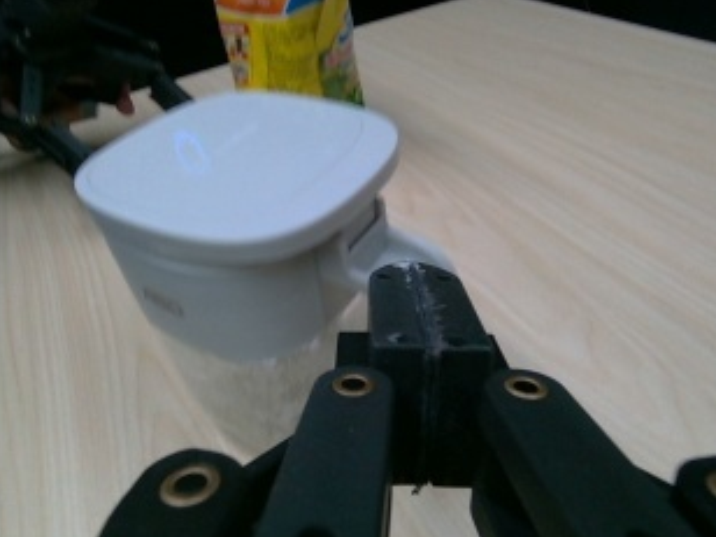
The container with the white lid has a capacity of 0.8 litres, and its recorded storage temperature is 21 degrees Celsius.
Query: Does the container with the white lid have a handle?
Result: Yes, it does.
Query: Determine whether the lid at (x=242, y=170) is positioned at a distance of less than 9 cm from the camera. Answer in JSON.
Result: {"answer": false}
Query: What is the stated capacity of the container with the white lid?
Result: 0.8 litres
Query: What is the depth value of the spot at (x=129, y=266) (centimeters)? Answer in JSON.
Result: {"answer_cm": 13.8}
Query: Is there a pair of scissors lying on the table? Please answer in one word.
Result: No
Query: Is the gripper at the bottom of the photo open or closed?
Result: The gripper is closed.
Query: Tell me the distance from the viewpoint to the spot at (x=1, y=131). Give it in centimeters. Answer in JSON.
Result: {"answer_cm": 29.4}
